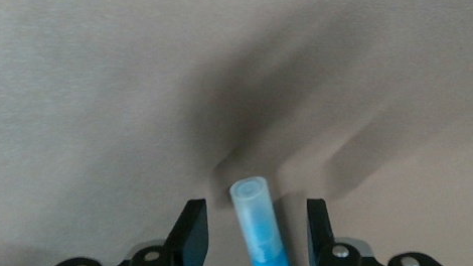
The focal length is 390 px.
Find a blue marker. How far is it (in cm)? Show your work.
Location: (250, 193)
Endpoints: (249, 253), (282, 244)
Size in pixels = √((282 - 249)² + (253 - 244)²) = 34 px
Physical size ≈ 1.5 cm
Distance = focal length × physical size / size in pixels = 390 × 1.5 / 34 = 17.2 cm
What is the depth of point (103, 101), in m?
0.149
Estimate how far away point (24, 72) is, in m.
0.143
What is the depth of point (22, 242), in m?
0.168
